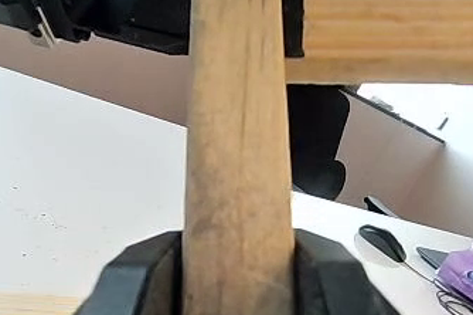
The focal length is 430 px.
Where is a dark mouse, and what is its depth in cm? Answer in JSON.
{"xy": [380, 237], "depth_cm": 81.4}
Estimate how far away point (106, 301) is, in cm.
7.1
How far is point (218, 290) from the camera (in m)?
0.085
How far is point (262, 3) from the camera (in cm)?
10.9
